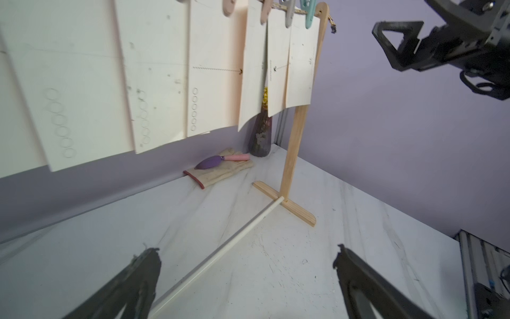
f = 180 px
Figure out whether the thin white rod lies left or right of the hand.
left

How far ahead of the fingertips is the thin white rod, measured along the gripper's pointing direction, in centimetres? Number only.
22.6

